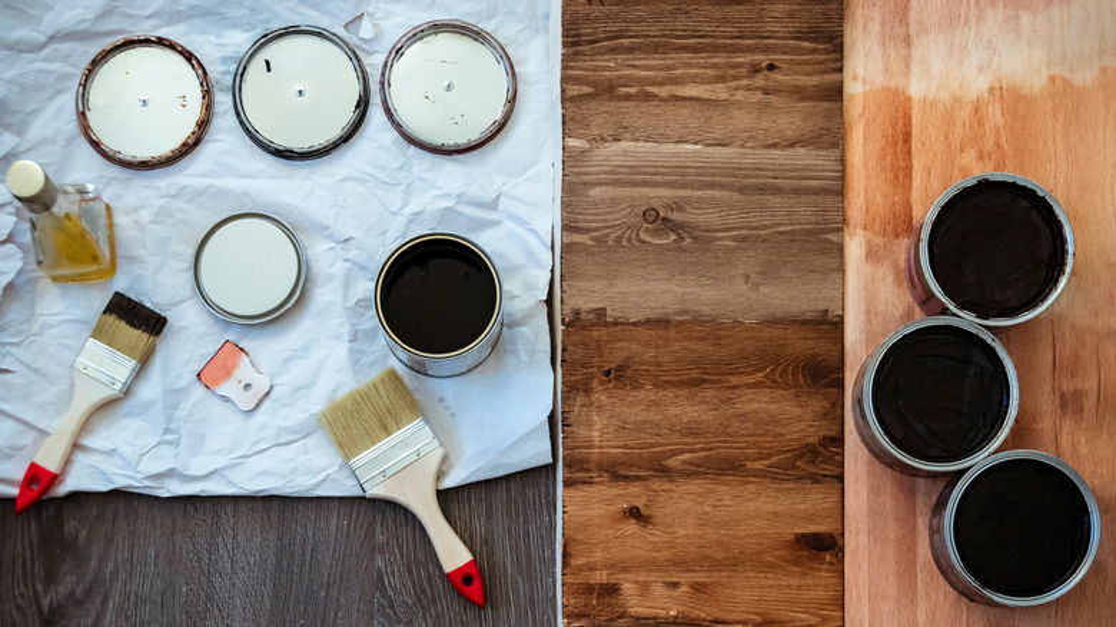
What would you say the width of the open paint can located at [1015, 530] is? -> About 10.9cm.
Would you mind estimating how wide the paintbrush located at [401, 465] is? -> About 6.8cm.
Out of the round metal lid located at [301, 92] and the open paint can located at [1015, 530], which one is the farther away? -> The round metal lid.
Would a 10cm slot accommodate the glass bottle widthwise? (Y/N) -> Y.
